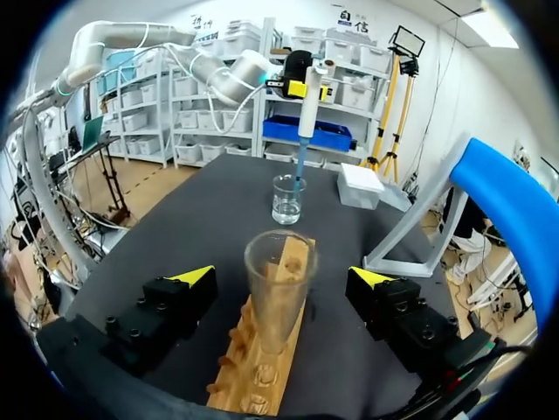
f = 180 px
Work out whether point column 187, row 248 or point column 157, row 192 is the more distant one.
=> point column 157, row 192
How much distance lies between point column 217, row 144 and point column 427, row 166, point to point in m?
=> 2.82
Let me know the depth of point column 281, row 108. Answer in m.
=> 2.05
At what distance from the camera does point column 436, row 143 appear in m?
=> 1.73
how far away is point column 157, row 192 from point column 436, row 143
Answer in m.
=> 3.51
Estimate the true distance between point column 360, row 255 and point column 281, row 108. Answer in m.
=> 2.15
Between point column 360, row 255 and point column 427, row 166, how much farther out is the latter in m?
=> 1.61
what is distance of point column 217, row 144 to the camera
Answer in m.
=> 2.10
